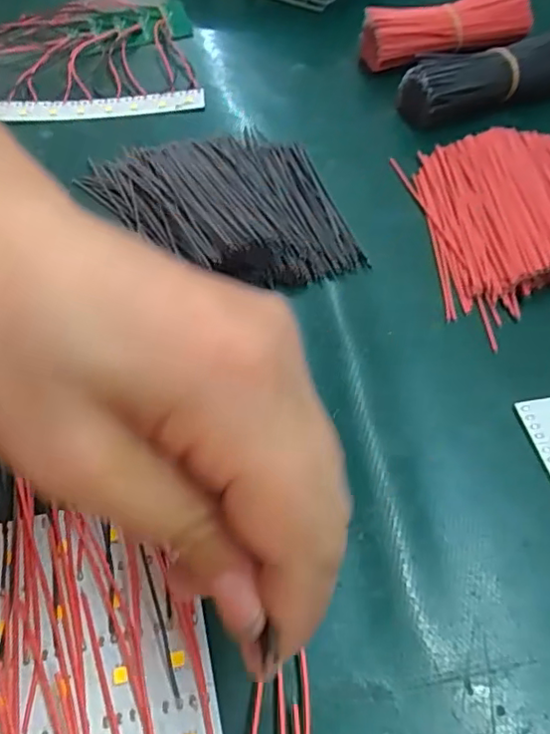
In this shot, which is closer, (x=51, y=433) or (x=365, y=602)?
(x=51, y=433)

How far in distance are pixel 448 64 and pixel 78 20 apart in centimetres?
31.6

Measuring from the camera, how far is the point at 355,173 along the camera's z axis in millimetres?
379

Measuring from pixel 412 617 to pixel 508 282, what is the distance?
164 mm

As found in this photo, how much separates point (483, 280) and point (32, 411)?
0.24 m

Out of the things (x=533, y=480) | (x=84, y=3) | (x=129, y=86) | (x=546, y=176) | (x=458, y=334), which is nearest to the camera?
(x=533, y=480)

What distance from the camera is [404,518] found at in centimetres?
23.4

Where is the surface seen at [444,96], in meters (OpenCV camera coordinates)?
(0.104, -0.168, 0.372)

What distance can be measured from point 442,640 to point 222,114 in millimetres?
352

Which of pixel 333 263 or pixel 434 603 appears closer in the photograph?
pixel 434 603

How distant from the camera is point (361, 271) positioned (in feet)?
1.03

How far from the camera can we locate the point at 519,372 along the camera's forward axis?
0.27 m

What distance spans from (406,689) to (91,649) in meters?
0.10

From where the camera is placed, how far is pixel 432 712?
0.647 ft

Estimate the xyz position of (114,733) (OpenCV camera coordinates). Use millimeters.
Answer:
(-51, 114, 190)

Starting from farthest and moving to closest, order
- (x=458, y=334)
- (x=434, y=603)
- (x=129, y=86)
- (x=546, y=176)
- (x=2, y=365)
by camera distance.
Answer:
(x=129, y=86)
(x=546, y=176)
(x=458, y=334)
(x=434, y=603)
(x=2, y=365)

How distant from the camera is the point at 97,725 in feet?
0.63

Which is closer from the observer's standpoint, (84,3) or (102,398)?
(102,398)

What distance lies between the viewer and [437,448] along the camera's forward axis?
0.25 metres

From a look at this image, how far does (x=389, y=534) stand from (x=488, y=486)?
4.6cm

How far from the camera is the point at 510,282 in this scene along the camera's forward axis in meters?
0.29

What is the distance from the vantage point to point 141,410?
12.3 centimetres

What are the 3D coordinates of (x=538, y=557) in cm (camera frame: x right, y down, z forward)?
(9.4, 6.8, 22.6)
